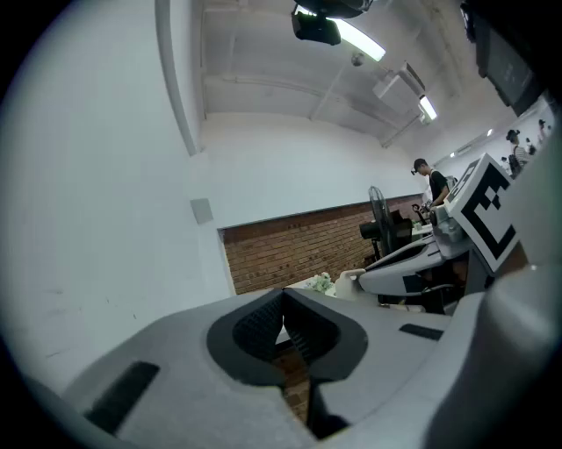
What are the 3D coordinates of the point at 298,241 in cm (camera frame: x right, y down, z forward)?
(19.1, 20.3, 152.4)

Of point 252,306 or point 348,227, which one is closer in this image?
point 252,306

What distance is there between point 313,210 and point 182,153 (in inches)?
55.33

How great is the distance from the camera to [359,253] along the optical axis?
1749 mm

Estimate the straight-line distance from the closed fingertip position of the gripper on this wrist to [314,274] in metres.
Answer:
1.518

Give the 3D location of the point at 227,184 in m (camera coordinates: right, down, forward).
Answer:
(-0.555, -0.410, 1.281)

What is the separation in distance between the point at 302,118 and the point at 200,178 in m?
2.052

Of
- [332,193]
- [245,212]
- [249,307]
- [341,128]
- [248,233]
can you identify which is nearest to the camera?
[249,307]

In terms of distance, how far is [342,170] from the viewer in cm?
186.2

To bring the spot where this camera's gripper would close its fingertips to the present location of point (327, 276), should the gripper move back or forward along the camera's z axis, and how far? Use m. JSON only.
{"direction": "forward", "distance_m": 0.745}

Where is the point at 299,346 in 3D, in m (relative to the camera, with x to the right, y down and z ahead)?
(0.013, 0.091, 0.077)

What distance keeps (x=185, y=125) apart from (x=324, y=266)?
197.7 centimetres

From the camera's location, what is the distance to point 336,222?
1759 mm

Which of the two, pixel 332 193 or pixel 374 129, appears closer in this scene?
pixel 332 193

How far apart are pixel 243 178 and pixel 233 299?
142.7 centimetres

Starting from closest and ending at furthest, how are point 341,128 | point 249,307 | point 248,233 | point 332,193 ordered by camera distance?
point 249,307 < point 248,233 < point 332,193 < point 341,128

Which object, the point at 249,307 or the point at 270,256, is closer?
the point at 249,307

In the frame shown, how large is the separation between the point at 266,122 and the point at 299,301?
7.428 feet

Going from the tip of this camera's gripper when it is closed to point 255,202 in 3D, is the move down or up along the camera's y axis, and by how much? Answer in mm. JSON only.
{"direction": "up", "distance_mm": 280}

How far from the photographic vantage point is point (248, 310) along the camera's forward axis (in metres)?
0.069

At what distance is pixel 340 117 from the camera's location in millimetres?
2128

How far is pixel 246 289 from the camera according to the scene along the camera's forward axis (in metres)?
1.234

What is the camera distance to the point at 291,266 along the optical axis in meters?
1.428

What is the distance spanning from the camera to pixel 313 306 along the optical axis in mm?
73

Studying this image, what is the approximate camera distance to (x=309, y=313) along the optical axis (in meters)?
0.071

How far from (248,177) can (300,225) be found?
2.680 ft

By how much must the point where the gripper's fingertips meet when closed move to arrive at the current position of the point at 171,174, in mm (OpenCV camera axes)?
(-687, -364, 541)
